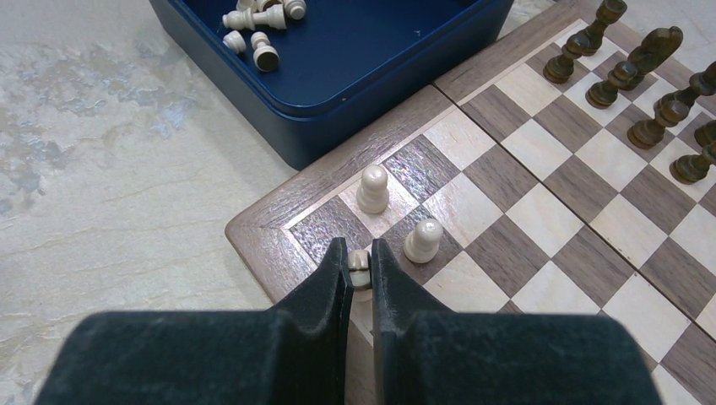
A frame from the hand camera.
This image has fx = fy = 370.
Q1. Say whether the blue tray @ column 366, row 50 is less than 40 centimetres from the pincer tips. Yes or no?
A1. yes

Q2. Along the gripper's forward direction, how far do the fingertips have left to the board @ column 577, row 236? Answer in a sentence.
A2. The fingertips would come level with the board after a forward move of 2.1 centimetres.

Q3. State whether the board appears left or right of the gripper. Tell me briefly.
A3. Measured against the claw, the board lies right.

